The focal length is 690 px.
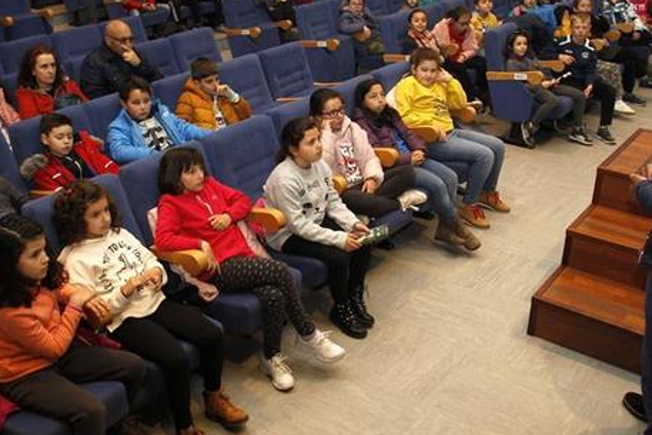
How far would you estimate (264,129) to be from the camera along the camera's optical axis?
326 cm

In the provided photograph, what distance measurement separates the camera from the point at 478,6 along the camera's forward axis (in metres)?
6.16

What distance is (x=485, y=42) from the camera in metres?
4.92

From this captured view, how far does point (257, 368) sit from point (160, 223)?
28.4 inches

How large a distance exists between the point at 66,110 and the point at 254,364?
158 cm

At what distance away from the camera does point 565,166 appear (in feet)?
15.7

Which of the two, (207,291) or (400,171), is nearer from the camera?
(207,291)

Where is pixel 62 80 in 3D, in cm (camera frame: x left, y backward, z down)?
(147, -377, -76)

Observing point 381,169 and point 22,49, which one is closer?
point 381,169

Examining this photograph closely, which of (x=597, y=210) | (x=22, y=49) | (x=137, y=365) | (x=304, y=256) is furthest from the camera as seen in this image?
(x=22, y=49)

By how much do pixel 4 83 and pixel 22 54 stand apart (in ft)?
1.85

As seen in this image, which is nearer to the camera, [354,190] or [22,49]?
[354,190]

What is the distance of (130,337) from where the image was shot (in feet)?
7.54

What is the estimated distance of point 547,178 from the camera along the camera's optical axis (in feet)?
15.0

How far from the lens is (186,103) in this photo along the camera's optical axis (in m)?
3.74

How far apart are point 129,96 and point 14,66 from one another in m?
1.50

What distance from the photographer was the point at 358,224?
293cm

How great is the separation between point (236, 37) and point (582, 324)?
12.6ft

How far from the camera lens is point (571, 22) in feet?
17.6

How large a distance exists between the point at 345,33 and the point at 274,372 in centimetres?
359

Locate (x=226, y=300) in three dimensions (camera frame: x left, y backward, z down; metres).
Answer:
(0.37, -2.53, 0.30)

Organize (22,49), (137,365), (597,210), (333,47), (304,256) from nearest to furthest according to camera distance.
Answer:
(137,365), (304,256), (597,210), (22,49), (333,47)

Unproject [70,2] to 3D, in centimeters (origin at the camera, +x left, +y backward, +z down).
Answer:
(262, -691, -221)
